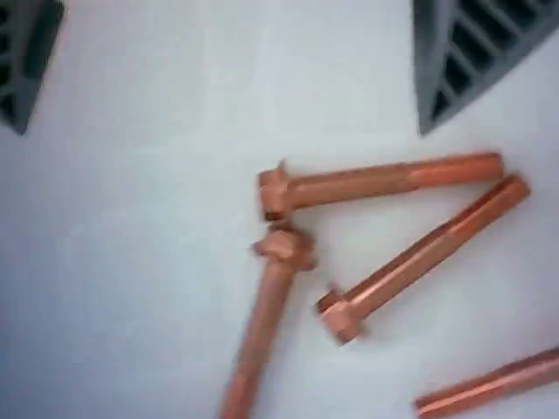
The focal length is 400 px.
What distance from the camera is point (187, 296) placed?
0.785 feet

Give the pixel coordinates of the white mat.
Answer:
(131, 263)

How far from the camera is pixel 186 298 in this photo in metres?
0.24
